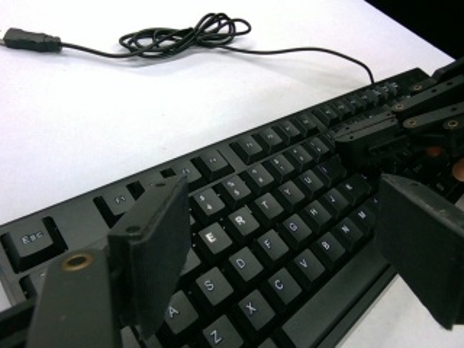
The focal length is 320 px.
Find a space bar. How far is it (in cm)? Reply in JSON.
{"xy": [306, 328], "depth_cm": 14.3}
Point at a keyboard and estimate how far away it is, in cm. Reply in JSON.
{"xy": [286, 273], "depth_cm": 15.5}
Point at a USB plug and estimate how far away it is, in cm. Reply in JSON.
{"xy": [18, 39], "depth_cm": 22.5}
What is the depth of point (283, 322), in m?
0.143
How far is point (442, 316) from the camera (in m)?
0.074
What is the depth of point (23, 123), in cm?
19.0
